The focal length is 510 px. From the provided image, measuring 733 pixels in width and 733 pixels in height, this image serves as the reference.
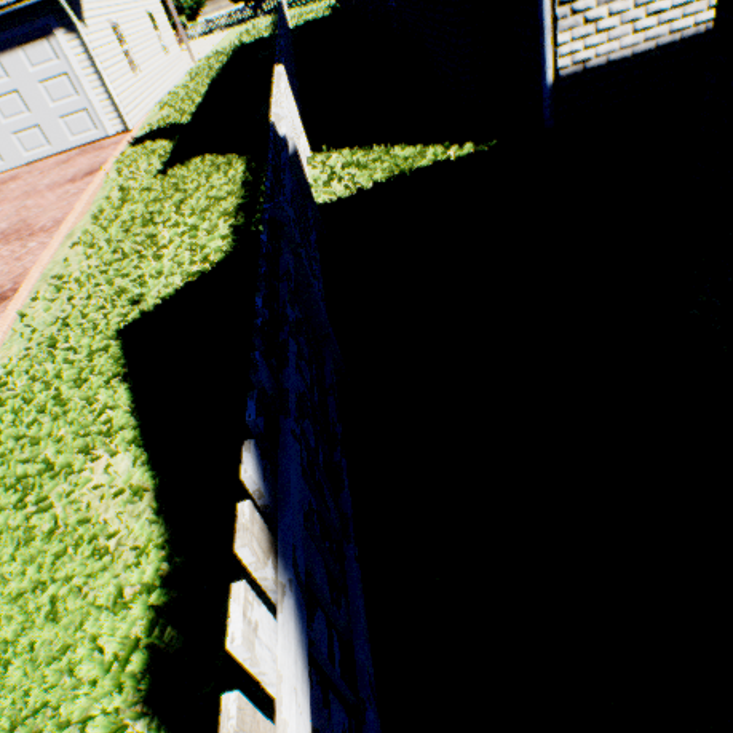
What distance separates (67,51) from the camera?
1255cm

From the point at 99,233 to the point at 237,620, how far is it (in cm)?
839

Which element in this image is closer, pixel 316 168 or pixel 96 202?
pixel 316 168

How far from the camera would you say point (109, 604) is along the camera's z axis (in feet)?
11.2

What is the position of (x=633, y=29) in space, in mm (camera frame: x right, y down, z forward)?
(2738, -3506, 5223)

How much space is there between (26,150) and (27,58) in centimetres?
250

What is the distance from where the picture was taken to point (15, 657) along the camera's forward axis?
3.35 metres

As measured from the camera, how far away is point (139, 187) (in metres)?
8.74

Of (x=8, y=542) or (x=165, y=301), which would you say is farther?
(x=165, y=301)

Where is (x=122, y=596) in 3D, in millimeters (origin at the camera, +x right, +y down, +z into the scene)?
(-1589, 1468, 3314)

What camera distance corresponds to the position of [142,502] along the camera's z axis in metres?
3.90

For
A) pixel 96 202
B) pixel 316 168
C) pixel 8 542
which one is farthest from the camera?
pixel 96 202

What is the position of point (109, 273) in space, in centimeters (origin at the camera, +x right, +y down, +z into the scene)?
(-351, -127, 669)

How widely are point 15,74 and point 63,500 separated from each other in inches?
556

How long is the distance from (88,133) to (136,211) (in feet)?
27.3

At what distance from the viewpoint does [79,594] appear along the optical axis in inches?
140

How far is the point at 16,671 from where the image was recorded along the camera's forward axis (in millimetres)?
3223

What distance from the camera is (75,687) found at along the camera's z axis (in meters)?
3.15

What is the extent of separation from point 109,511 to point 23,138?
1457 centimetres

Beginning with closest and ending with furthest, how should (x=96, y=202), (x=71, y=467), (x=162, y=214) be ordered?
1. (x=71, y=467)
2. (x=162, y=214)
3. (x=96, y=202)

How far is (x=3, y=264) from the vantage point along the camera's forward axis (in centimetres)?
812

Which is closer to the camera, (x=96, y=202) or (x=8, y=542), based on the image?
(x=8, y=542)

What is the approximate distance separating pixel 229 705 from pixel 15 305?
7.52 metres
